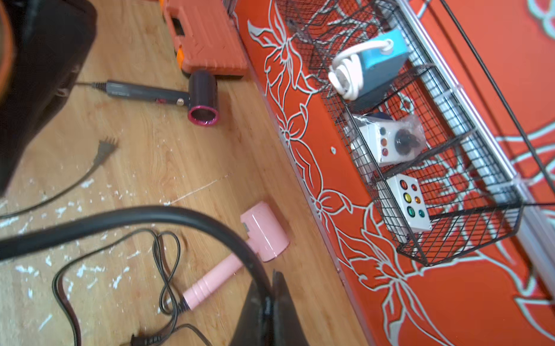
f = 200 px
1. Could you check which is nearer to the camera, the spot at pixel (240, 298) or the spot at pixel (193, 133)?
The spot at pixel (240, 298)
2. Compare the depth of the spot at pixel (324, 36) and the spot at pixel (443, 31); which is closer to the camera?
The spot at pixel (443, 31)
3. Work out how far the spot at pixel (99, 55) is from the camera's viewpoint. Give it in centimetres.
44.3 centimetres
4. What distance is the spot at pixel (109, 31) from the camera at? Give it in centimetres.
47.4 centimetres
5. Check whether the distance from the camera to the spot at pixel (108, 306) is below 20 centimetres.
No
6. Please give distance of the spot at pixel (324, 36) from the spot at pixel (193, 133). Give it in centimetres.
38.7 centimetres
